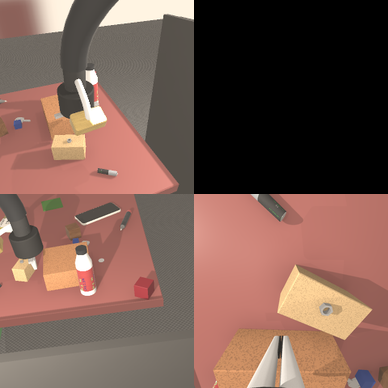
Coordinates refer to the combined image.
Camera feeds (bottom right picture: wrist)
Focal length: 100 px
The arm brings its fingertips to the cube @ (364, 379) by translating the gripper 14 cm to the right, 12 cm down and 3 cm forward.
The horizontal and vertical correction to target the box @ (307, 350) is 3 cm to the right and 3 cm down.
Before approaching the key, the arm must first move 14 cm to the right and 16 cm down.
